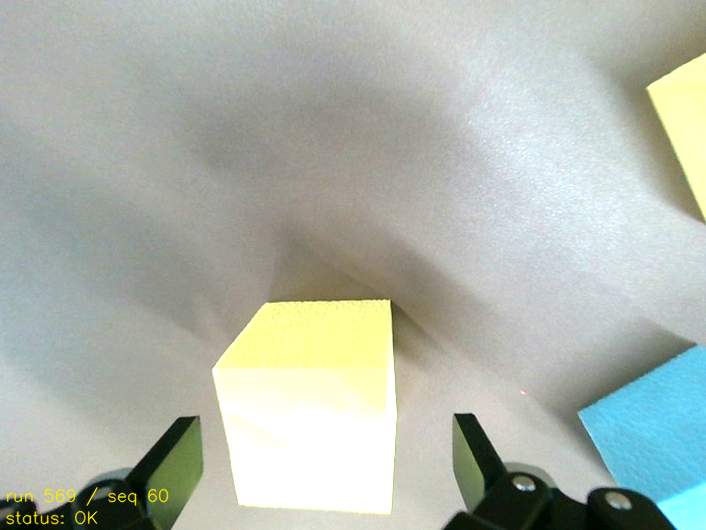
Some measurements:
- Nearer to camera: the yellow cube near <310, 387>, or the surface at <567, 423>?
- The yellow cube near <310, 387> is closest.
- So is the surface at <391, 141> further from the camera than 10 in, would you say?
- No.
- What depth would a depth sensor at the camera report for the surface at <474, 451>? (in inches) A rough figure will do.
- The camera is 5 in from the surface at <474, 451>.
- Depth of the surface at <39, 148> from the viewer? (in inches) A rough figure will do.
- 8 in.
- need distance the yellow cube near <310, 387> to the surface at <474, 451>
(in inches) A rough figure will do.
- Best guess: 2 in.
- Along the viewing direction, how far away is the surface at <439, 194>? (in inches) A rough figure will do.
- The surface at <439, 194> sits about 7 in away.
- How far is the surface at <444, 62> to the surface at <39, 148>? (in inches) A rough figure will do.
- About 7 in apart.
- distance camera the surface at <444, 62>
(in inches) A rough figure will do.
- Depth: 6 in.
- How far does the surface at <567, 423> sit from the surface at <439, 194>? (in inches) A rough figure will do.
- That's roughly 5 in.
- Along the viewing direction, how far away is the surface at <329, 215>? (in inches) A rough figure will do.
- Roughly 7 in.
